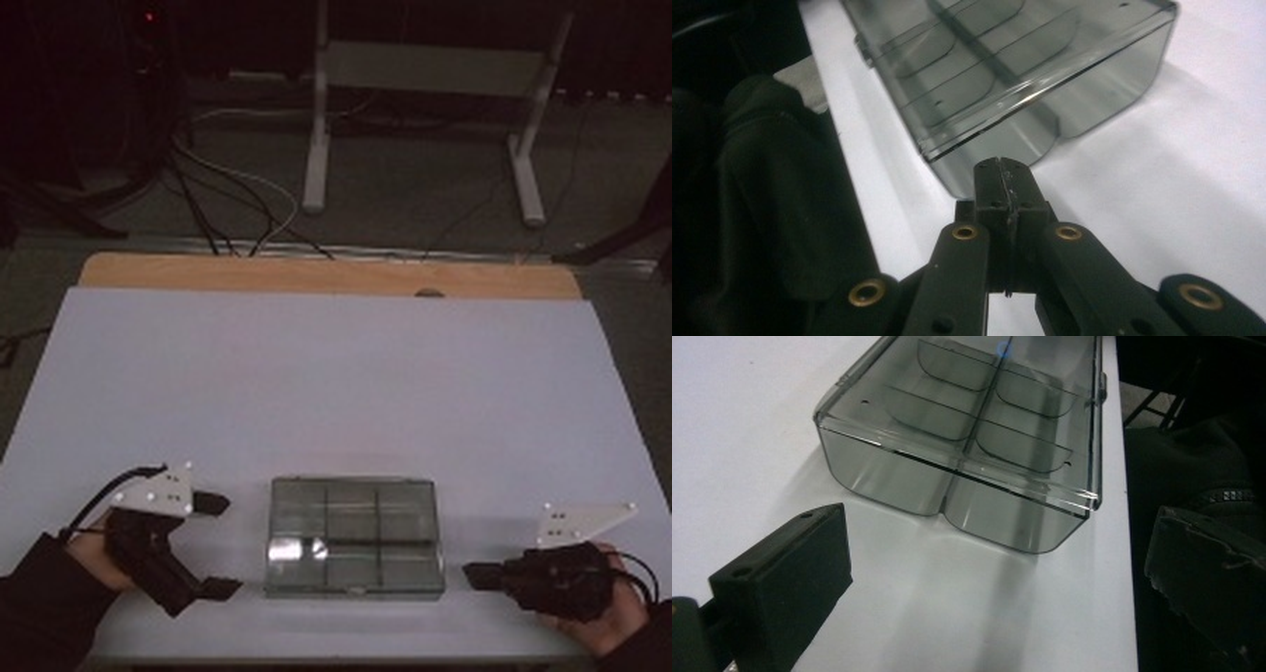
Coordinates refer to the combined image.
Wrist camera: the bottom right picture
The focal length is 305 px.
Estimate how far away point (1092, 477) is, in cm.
14.1
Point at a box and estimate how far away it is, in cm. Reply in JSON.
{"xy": [967, 441], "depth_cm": 18.4}
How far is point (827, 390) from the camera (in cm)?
20.5
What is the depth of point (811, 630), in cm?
7.2
